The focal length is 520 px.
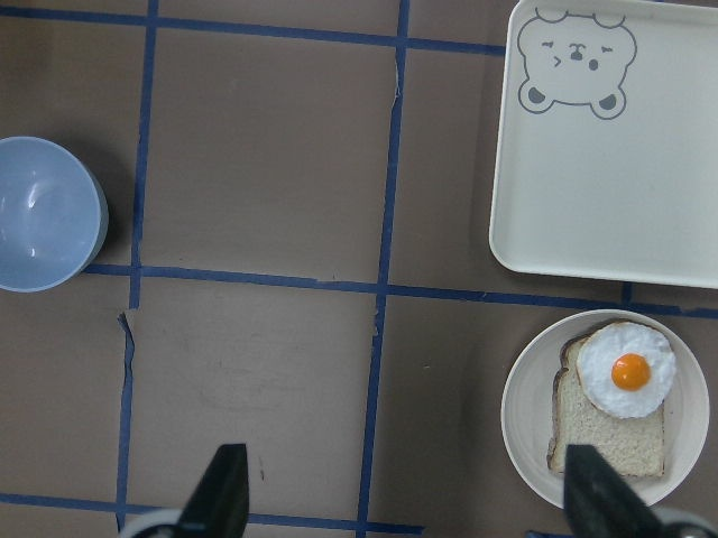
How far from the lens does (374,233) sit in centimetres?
50.4

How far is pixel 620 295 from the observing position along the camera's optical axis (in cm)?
50.9

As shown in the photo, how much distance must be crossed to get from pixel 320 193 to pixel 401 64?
5.75 inches

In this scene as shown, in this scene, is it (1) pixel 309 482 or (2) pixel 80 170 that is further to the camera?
(1) pixel 309 482

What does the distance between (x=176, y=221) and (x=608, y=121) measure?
429 millimetres

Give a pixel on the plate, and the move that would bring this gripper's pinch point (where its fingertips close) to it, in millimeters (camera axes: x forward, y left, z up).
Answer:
(527,415), offset (343, -147, -85)

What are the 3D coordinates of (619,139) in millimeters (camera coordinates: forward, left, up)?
(502, -248, 125)

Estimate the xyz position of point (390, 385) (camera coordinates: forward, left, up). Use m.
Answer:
(0.510, -0.027, -0.115)

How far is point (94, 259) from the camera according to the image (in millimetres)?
501

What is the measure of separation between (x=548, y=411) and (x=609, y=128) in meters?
0.28

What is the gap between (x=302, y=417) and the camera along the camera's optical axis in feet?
1.67

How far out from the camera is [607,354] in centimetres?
48.4

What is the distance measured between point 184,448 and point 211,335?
11.5cm

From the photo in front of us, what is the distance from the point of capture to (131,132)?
0.50 meters

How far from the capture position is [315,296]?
0.51 m

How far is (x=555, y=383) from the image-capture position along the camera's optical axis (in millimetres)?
501
